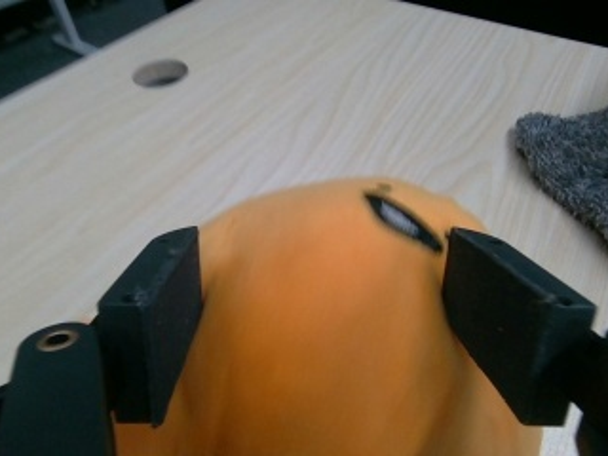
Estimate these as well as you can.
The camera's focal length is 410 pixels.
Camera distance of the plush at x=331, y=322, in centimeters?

9.9 centimeters

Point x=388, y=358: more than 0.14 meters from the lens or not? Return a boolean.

False

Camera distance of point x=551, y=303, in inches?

2.8 inches

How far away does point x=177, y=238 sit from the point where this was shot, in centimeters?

9.8 centimeters

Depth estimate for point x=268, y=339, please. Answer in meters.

0.098 meters

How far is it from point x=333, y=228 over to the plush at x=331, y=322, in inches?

1.2 inches

